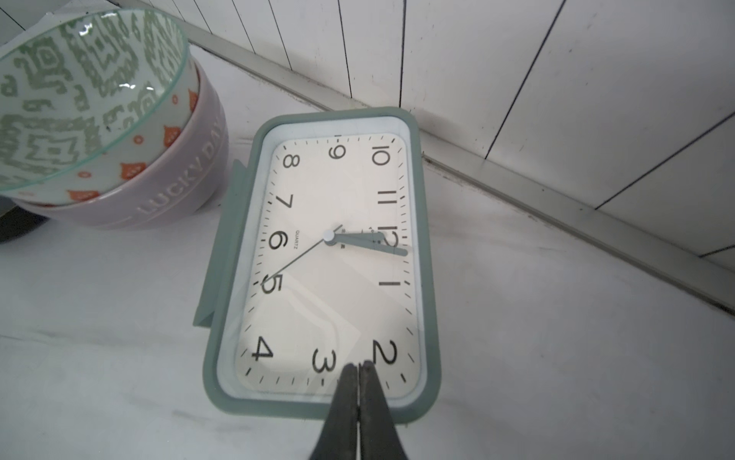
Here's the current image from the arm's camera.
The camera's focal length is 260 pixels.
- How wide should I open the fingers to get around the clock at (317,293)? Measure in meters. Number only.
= 0.112
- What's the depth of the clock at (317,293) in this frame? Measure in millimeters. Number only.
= 124
